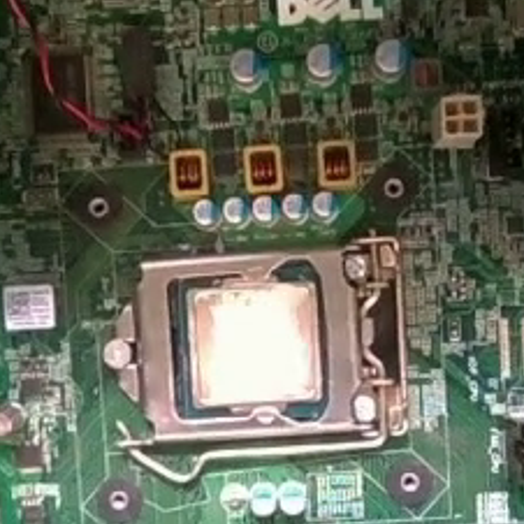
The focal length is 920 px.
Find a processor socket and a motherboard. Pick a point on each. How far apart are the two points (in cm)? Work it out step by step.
Processor socket: pixel (237, 346), depth ≈ 23.0 cm
Motherboard: pixel (195, 263), depth ≈ 23.0 cm
Difference across the image ≈ 2.3 cm
Depth difference = 23.0 − 23.0 = 0.0 cm
Straight-line distance = √(difference across the image² + depth difference²) = √(2.3² + 0.0²) = 2.3 cm
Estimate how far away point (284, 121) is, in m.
0.231
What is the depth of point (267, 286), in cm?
22.8
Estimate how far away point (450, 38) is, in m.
0.229
